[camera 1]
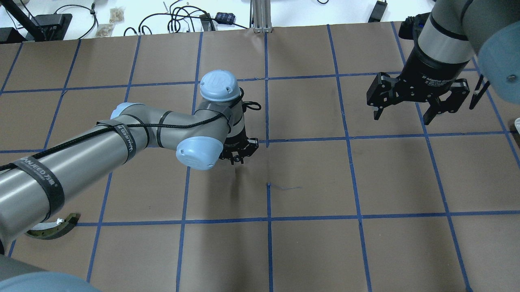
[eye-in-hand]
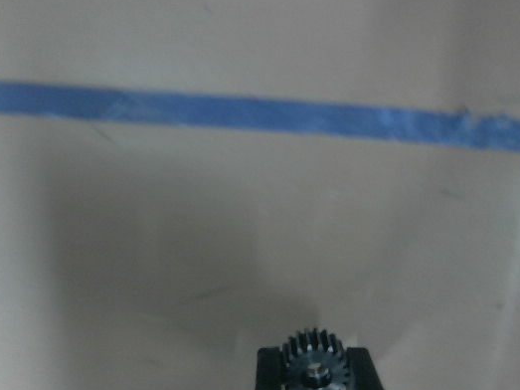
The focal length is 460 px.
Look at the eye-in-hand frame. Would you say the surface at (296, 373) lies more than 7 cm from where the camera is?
yes
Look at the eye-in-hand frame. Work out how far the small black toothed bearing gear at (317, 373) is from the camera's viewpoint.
13.7 cm
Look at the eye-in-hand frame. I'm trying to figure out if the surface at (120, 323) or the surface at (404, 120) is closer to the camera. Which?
the surface at (404, 120)
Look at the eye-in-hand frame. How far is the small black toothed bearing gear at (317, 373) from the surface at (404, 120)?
8.3 cm
